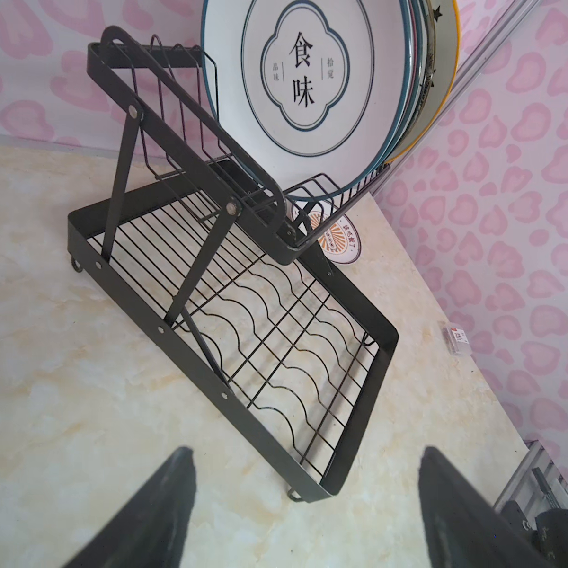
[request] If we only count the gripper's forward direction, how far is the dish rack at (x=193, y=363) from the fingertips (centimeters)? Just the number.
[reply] 21.1
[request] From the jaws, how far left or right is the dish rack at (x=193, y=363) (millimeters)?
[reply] left 116
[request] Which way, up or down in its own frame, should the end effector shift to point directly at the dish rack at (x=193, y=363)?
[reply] down
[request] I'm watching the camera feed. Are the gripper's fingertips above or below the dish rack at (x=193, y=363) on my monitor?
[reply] below
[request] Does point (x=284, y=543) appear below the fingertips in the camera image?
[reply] yes
